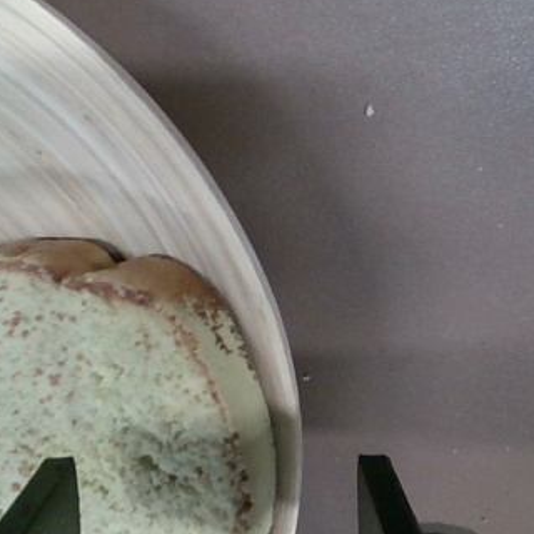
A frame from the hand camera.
How far should I advance the hand so its fingertips are level with the bread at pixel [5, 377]?
~0.5 in
If the gripper were to line up with the bread, would it shift left or right?
left
Tell me the up/down offset of the bread relative to the end effector's line of sight in the wrist image.
up 0.9 in
